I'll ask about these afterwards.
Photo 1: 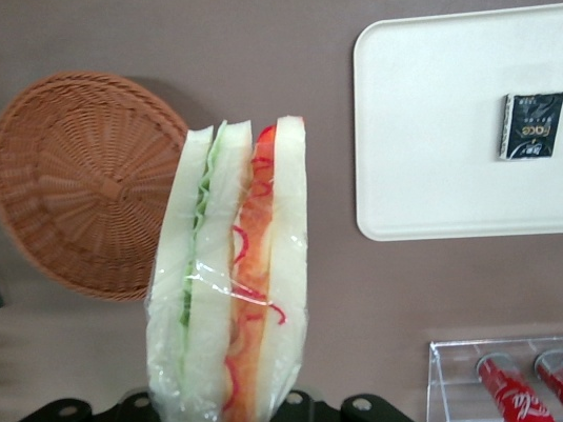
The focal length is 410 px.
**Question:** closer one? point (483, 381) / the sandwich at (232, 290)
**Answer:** the sandwich at (232, 290)

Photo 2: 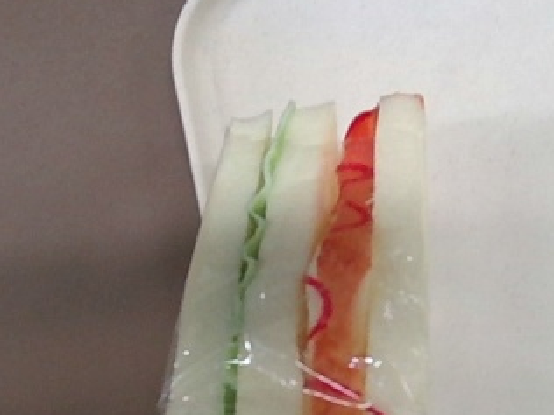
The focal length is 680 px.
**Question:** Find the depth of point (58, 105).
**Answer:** 0.266m

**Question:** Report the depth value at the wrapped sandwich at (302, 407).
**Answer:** 0.132m

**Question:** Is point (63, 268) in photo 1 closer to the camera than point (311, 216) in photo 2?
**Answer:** no

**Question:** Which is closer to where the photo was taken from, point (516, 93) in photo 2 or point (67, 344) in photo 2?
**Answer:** point (516, 93) in photo 2

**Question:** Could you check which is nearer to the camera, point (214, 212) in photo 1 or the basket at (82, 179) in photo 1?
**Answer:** point (214, 212) in photo 1

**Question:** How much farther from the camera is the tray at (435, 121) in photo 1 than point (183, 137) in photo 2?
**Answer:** 0.247m

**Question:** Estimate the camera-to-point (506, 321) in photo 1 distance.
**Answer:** 0.580m

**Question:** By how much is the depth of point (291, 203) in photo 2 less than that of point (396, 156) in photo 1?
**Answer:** 0.350m

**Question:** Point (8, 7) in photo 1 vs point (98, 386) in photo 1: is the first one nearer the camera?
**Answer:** yes

